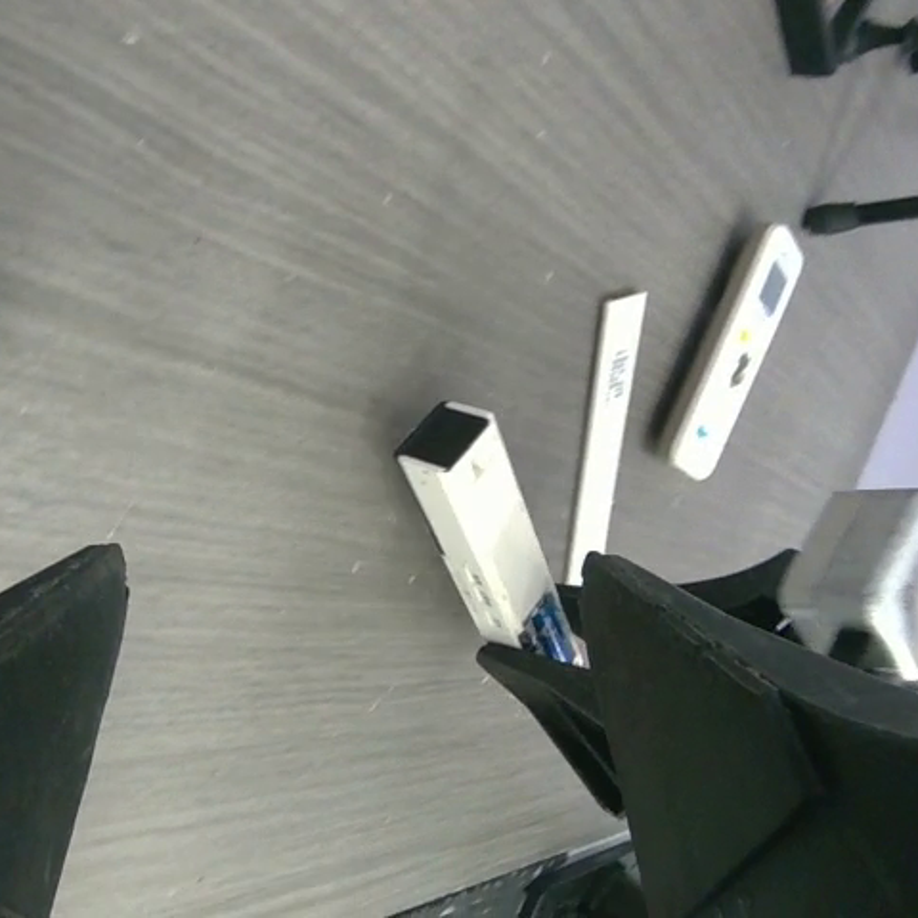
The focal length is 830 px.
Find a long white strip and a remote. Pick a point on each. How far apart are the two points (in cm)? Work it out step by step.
Long white strip: at (620, 310), depth ≈ 36.5 cm
Remote: at (750, 310), depth ≈ 41.5 cm
Gap across the image ≈ 8.2 cm
Depth gap = 41.5 - 36.5 = 5.0 cm
Straight-line distance = sqrt(gap across the image^2 + depth gap^2) = sqrt(8.2^2 + 5.0^2) = 9.6 cm
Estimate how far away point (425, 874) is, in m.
0.414
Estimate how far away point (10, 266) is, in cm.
18.5
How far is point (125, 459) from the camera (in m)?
0.221
